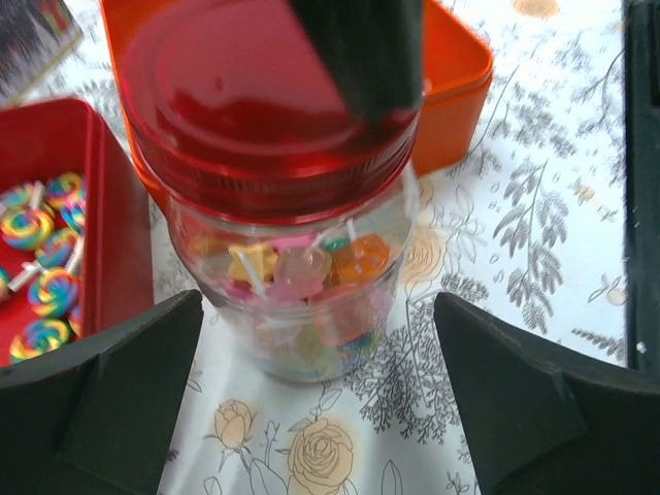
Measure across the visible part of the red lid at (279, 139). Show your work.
Real size ~ 5.8 cm
Edges: (141, 26), (357, 203)
Size in the image = sqrt((357 - 141)**2 + (203 - 26)**2) = 279 px
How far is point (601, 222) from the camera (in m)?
0.22
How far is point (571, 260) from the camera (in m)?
0.20
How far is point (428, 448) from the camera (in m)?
0.16
